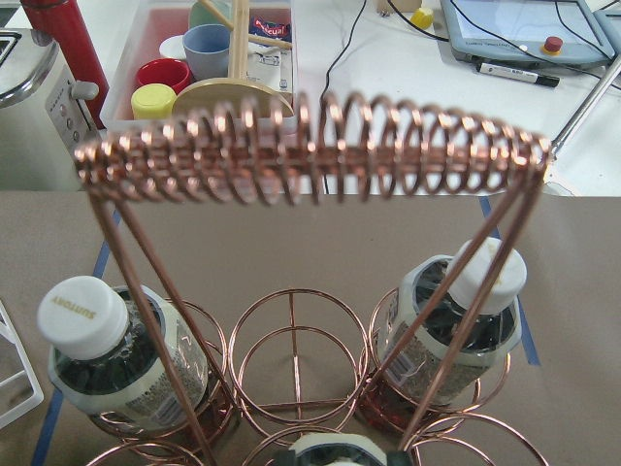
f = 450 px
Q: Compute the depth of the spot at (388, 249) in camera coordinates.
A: 46.0 cm
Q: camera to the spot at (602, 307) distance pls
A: 42.6 cm
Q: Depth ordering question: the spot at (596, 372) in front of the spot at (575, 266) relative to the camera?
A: Yes
